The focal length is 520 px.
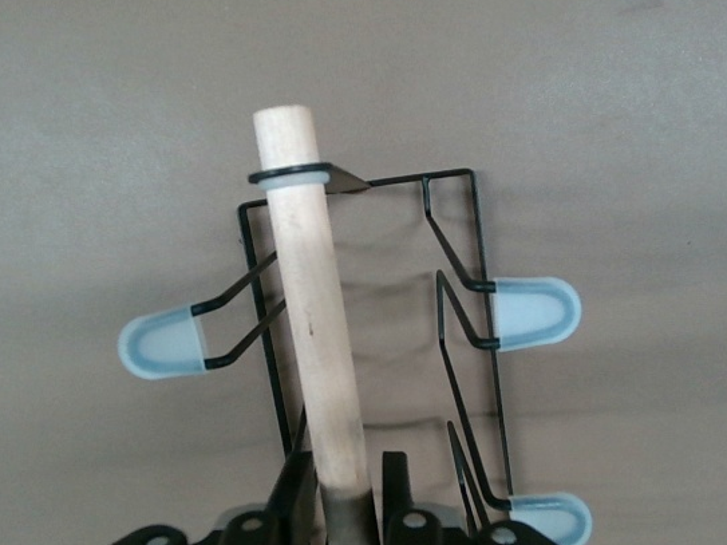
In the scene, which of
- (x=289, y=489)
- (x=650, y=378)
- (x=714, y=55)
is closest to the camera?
(x=289, y=489)

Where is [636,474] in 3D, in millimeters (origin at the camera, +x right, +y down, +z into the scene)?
(162, 120, 297)

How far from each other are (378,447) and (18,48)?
0.984 feet

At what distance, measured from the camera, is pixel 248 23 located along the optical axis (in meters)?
0.28

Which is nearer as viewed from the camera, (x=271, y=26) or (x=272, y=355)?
(x=271, y=26)

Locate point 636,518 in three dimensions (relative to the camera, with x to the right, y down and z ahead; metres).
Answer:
(0.165, 0.149, 0.302)

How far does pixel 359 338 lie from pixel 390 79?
14.2 cm

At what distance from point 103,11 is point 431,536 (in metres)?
0.30

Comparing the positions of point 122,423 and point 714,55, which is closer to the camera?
point 714,55

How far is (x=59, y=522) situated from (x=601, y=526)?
1.117 ft

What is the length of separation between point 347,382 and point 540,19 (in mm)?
224

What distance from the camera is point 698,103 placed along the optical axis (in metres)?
0.27

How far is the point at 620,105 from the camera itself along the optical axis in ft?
0.88

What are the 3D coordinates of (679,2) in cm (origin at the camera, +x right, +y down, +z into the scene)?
(15.9, -13.6, 25.8)

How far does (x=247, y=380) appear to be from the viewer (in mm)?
307

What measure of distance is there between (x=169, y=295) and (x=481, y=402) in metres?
0.19

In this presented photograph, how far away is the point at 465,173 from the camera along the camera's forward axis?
27.8 cm

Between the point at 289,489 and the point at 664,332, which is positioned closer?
the point at 289,489

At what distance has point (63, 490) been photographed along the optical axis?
12.93 inches

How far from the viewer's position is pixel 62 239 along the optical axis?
0.30 m

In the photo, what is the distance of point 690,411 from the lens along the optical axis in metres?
0.29

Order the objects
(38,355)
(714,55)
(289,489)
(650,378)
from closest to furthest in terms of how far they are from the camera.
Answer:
1. (289,489)
2. (714,55)
3. (650,378)
4. (38,355)

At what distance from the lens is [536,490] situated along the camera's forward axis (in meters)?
0.30
